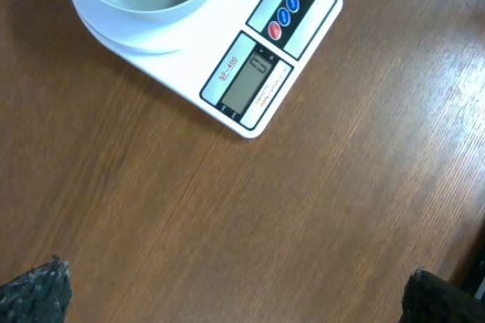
Does the TCP fall short of the display after 58 cm along its heading? Write 1 for yes and 0 for no. 0
Does the TCP fall short of the scale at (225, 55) after 11 cm along its heading? Write 1 for yes and 0 for no. 1
In the left-right direction, how far is the scale from the fingers in centimetres? Left: 1.4 cm.
What direction, left or right, puts the gripper in line with the display? Right.
Looking through the wrist camera, do I go up or down to face the scale head-on? Up.
